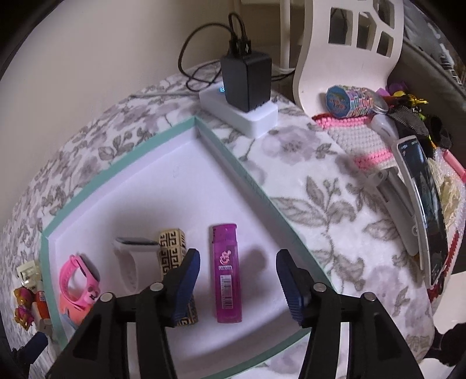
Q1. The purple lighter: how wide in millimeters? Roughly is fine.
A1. About 19mm

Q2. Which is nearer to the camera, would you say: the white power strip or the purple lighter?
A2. The purple lighter

